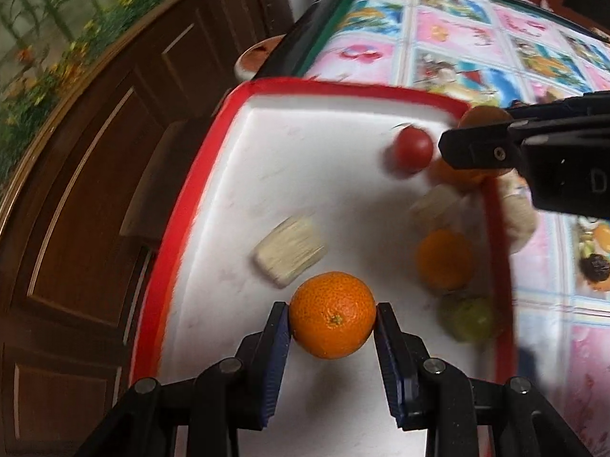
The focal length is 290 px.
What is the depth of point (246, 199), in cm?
19.6
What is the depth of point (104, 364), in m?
0.625
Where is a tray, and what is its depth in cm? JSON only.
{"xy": [183, 217], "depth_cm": 16.9}
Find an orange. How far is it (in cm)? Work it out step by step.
Position in the image: (332, 315)
Endpoints: (291, 327), (375, 303)
Size in pixels = sqrt((375 - 291)^2 + (327 - 303)^2) = 87 px
Real size: about 3.3 cm
Distance from the camera = focal length * real size / size in pixels = 290 * 3.3 / 87 = 11.0 cm
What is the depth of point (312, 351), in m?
0.106
